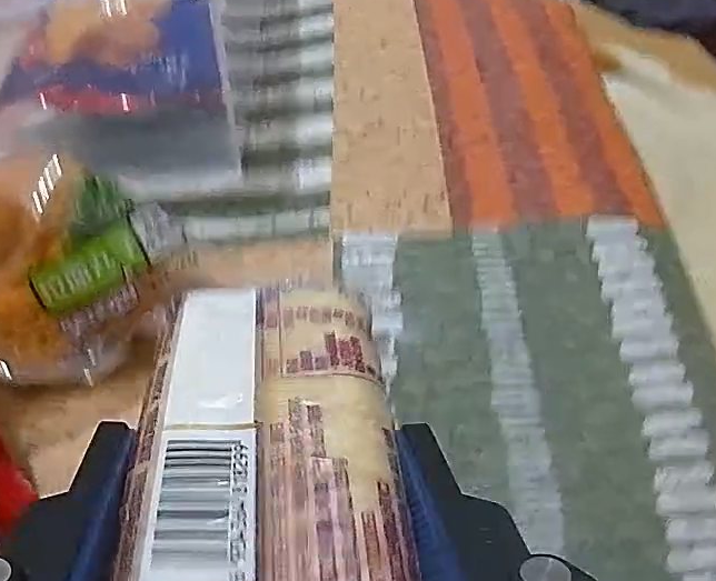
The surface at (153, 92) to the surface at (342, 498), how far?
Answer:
13.4 cm
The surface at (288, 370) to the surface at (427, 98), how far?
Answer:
13.8 cm
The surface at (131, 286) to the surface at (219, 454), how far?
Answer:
6.4 cm
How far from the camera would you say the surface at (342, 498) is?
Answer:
9.7 cm
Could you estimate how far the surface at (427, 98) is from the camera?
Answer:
22.9 cm
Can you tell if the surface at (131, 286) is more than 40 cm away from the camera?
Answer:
nope
